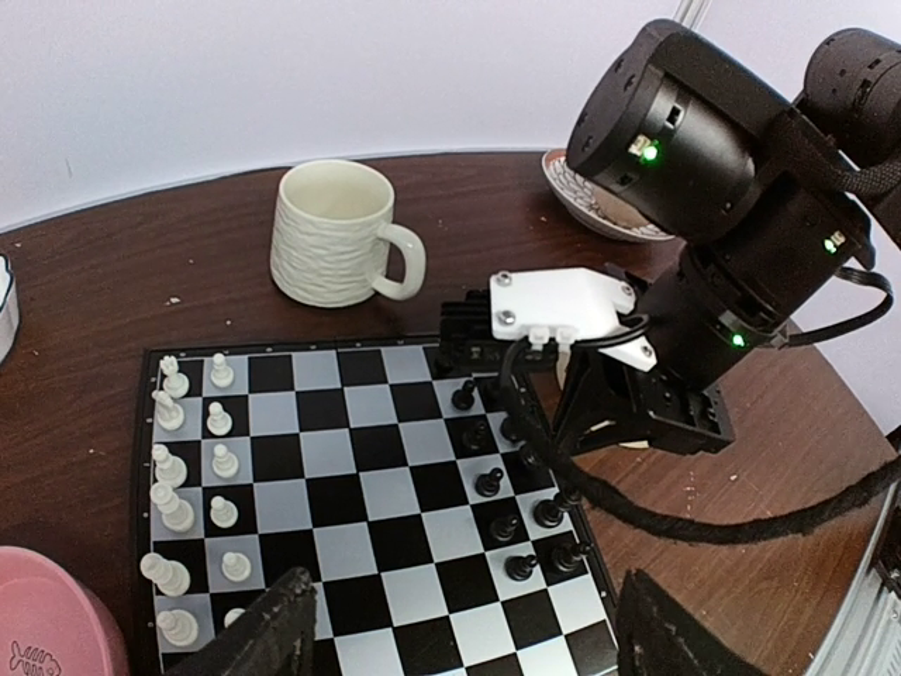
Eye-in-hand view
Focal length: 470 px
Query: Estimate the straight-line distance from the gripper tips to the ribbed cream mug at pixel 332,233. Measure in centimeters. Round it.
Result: 28 centimeters.
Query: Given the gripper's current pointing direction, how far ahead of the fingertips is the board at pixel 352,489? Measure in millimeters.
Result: 147 millimeters.
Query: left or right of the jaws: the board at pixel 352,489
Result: Left.
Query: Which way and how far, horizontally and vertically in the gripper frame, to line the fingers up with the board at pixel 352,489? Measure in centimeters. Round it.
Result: 7 centimeters to the left, 10 centimeters down.
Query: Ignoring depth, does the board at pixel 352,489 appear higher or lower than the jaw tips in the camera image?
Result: Higher.
